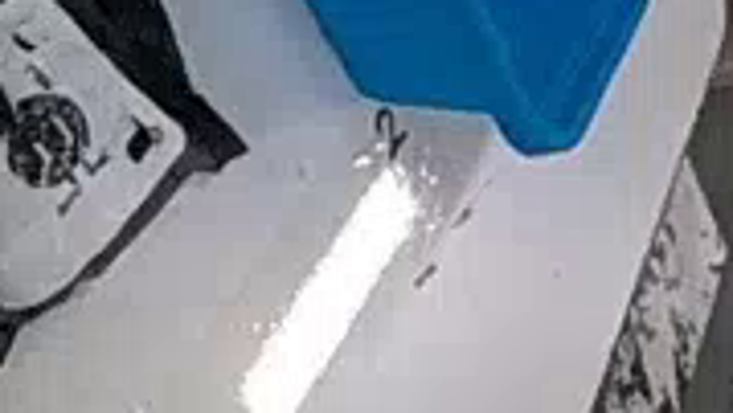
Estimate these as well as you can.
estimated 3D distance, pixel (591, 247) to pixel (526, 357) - 3.3 in.
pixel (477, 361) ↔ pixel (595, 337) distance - 3.8 in.
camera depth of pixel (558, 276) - 16.0 in.
